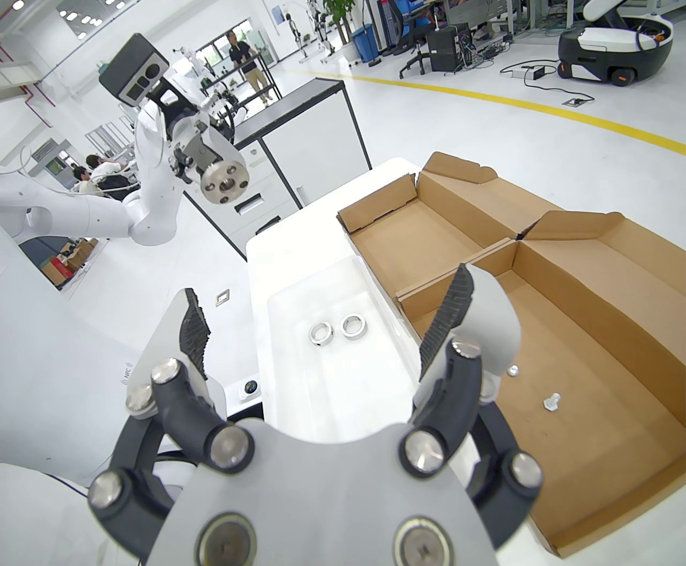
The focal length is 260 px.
<question>Ranking the spot at <53, 169> and the spot at <328, 262> by distance from the camera, which comes out farther?</question>
<answer>the spot at <53, 169></answer>
<question>Could you figure out which of the spot at <244, 266> and the spot at <432, 20> is farther away?</question>
<answer>the spot at <432, 20></answer>
<question>distance from camera to the spot at <516, 156>?</question>
<answer>1.60 meters</answer>
<question>Would you say the spot at <162, 314> sits under 4.5 meters away from the camera?</question>
<answer>yes</answer>
<question>Find the real distance, not the image one, between the spot at <244, 266> and the spot at <53, 169>.</question>
<answer>5.42 meters</answer>
